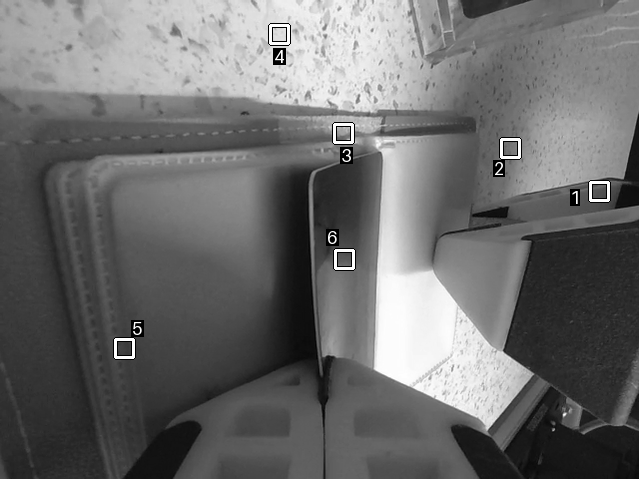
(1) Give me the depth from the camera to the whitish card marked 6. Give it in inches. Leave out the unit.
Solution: 4.2
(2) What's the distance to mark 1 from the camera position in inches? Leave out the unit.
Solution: 5.7
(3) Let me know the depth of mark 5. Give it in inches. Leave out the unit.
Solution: 2.8
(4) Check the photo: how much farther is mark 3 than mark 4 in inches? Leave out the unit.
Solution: 0.8
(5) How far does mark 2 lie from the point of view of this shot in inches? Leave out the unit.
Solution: 7.8
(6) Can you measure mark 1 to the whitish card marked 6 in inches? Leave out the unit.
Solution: 4.3
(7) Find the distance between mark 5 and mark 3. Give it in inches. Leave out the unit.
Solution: 3.0
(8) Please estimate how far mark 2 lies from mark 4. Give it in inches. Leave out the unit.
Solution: 6.1
